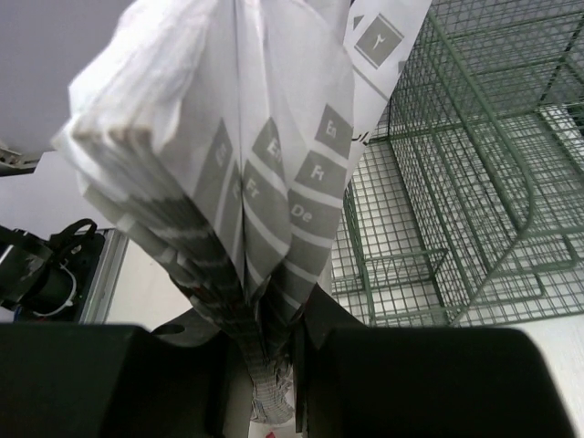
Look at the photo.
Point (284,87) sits 2.8in from the camera.
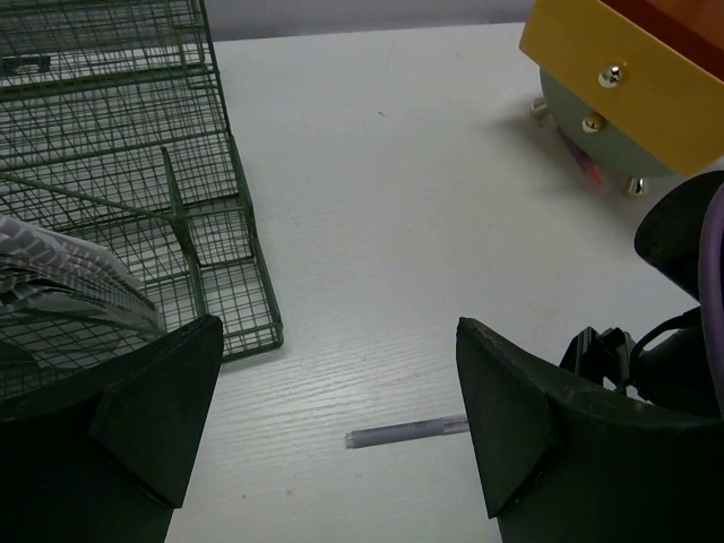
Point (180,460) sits 4.5in from the camera.
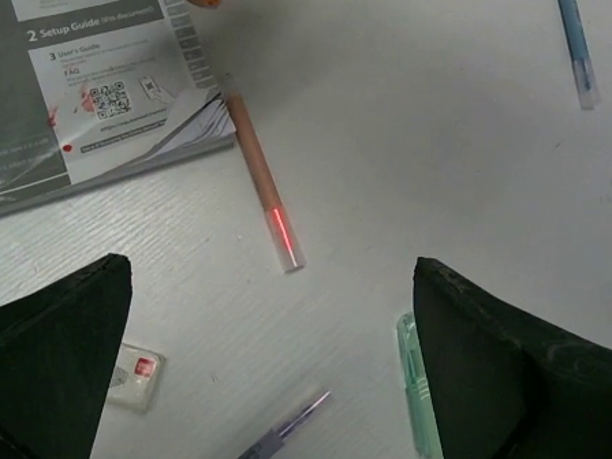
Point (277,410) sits 12.2in from the camera.
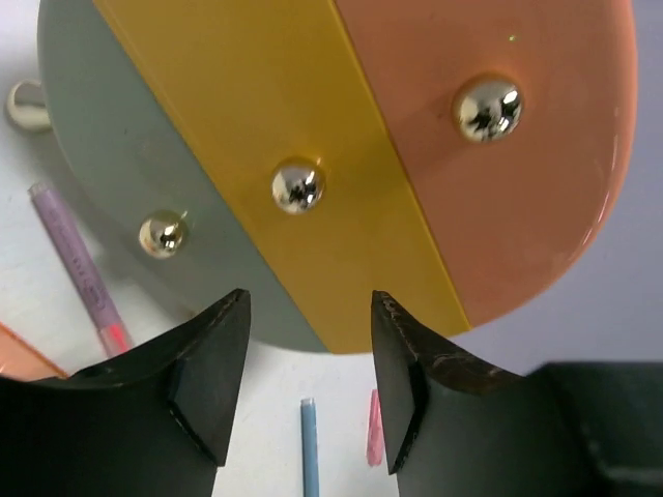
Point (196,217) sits 7.6in from the camera.
